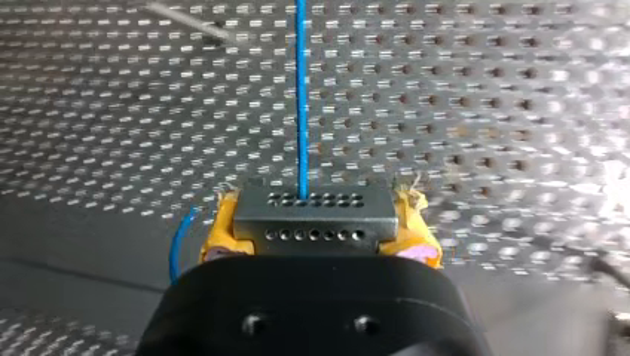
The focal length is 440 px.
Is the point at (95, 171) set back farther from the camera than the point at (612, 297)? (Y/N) Y
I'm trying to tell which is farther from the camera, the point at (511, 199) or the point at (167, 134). The point at (167, 134), it's more distant.
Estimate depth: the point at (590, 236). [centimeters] About 29.0cm from the camera.
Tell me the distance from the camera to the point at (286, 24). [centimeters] Looks like 33.2cm.
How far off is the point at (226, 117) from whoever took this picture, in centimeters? The depth is 35.7cm.
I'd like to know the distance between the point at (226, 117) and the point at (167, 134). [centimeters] My estimate is 5.6cm.
